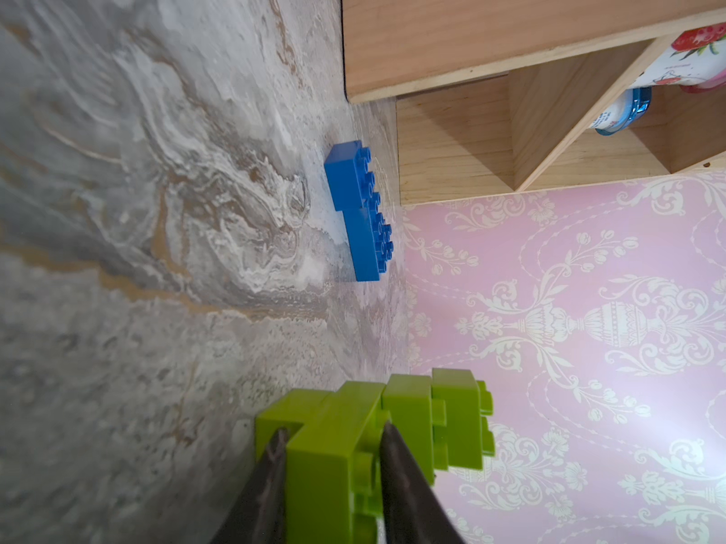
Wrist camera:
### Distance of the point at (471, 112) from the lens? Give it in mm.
Maybe 583 mm.

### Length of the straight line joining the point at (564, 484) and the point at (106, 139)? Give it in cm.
Around 85.3 cm.

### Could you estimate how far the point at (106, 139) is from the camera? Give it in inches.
2.3 in, roughly.

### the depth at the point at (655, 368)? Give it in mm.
Its depth is about 616 mm.

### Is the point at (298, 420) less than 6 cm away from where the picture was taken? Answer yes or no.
No.

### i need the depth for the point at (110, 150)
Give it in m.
Its depth is about 0.058 m.

